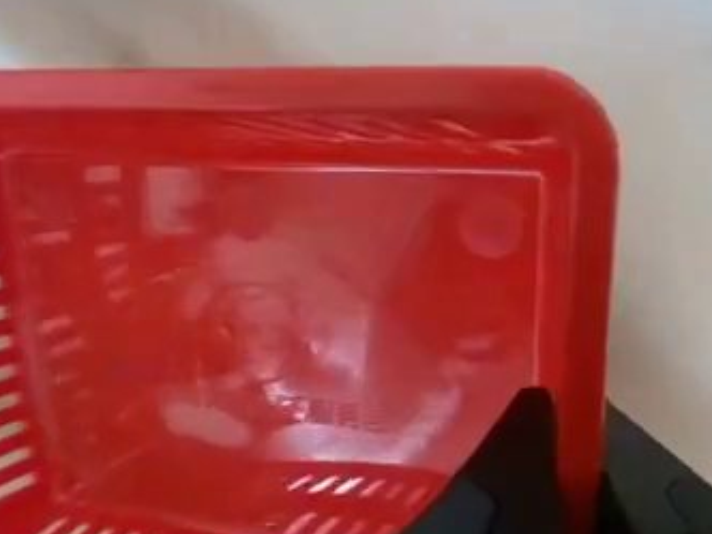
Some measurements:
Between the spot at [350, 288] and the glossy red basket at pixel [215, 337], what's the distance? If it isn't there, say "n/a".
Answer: 3.4 centimetres
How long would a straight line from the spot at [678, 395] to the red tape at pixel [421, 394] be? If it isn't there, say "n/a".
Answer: n/a
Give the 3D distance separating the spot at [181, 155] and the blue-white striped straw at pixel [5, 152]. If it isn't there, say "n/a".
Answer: n/a
